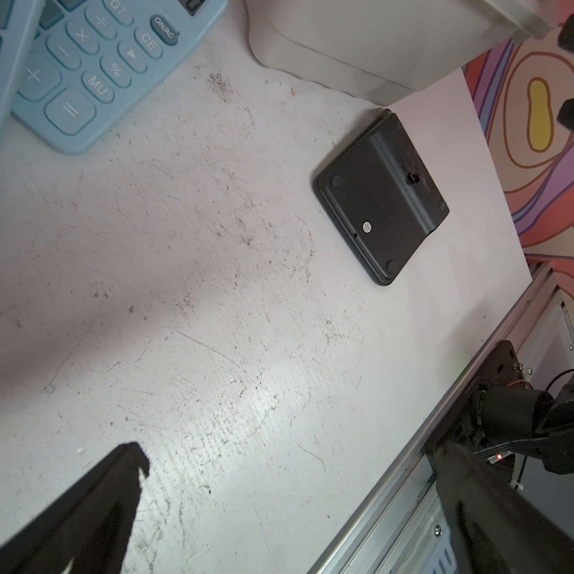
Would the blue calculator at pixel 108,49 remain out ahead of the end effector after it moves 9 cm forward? yes
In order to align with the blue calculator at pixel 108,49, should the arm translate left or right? left
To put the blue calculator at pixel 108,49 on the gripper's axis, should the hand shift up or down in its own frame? up
